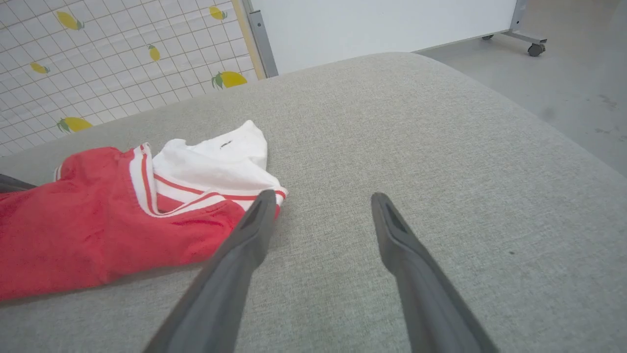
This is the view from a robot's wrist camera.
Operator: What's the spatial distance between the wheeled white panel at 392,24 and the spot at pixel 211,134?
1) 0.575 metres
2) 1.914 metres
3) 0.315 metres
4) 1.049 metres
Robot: 4)
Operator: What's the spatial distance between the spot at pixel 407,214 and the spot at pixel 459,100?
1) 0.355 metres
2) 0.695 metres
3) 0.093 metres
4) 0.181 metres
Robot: 4)
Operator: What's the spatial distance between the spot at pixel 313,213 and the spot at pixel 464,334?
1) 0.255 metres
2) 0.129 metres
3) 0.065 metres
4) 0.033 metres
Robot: 2)
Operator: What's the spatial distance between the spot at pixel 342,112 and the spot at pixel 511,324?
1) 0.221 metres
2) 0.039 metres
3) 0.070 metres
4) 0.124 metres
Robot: 1)
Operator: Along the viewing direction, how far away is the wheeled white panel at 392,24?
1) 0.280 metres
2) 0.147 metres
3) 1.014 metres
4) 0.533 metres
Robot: 3)
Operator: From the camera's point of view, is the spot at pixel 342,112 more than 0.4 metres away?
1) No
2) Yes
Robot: 1)
